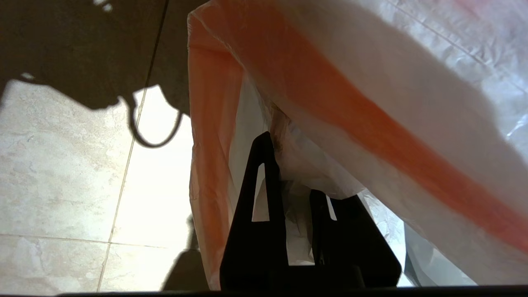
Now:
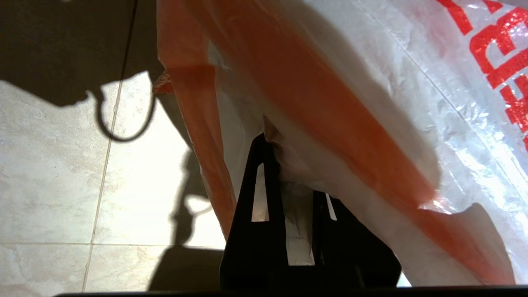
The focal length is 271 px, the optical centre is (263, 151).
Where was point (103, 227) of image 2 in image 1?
[121, 226]
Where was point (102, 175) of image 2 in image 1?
[124, 174]
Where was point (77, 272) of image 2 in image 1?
[94, 270]
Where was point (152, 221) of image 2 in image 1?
[169, 223]
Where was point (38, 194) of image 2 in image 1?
[62, 191]
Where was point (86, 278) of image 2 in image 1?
[101, 276]
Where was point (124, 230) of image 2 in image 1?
[141, 230]
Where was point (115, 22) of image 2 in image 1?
[144, 24]
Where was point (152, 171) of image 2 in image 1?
[171, 173]
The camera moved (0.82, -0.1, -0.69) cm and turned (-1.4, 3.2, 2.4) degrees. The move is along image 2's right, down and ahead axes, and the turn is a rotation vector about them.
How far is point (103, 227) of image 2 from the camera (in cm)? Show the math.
In image 1: (121, 226)
Lens distortion: small
Without the rotation = (121, 226) rotated by (1.4, -3.2, -2.4) degrees = (105, 227)
Shift in x = 105 − 103 = 2 px, too small to triangulate
Estimated depth ≈ 39.4 cm
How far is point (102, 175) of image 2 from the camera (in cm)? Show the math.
In image 1: (124, 174)
Lens distortion: small
Without the rotation = (124, 174) rotated by (1.4, -3.2, -2.4) degrees = (106, 174)
Shift in x = 106 − 102 = 4 px, too small to triangulate
Estimated depth ≈ 36.3 cm
